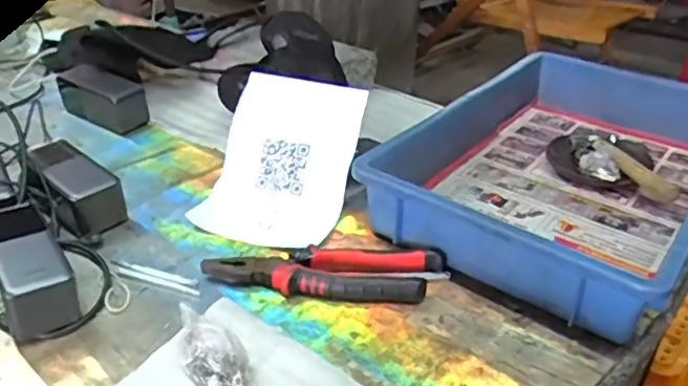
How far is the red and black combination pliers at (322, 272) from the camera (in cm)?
57.3
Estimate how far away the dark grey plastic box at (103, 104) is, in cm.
86.7
